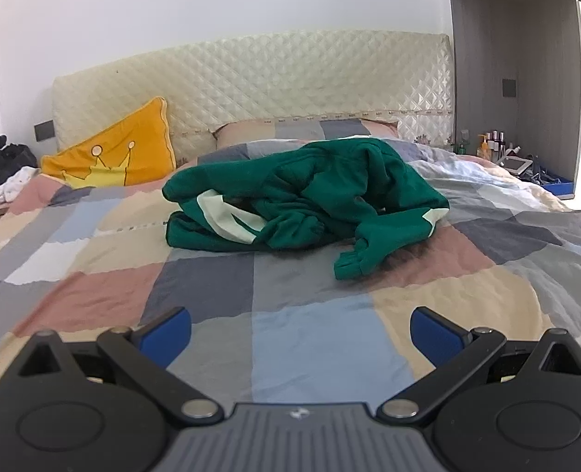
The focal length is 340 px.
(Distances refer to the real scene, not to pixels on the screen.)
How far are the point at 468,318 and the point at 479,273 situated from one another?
12.2 centimetres

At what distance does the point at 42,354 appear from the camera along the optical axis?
7.1 cm

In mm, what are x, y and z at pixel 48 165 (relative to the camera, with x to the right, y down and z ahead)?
(-1025, -286, 1159)

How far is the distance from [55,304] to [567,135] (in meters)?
1.718

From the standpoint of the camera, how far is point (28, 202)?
95.0 centimetres

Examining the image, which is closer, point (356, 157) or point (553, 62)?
point (356, 157)

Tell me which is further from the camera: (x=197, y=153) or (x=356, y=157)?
(x=197, y=153)

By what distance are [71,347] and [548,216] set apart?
0.781 meters

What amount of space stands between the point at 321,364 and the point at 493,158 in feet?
4.506

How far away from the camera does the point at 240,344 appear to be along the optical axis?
0.384m

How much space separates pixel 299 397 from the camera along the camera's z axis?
1.008 ft

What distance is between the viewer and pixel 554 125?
1.095 m

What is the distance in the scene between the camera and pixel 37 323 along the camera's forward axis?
1.389ft

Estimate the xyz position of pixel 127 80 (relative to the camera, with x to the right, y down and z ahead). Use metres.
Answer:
(-0.681, -0.633, 1.198)

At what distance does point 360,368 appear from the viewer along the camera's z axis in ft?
1.088

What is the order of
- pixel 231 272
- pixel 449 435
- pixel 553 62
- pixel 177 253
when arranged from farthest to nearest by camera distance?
pixel 553 62, pixel 177 253, pixel 231 272, pixel 449 435

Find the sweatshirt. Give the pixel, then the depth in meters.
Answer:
(296, 201), 0.596 meters

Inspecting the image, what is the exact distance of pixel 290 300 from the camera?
460 millimetres
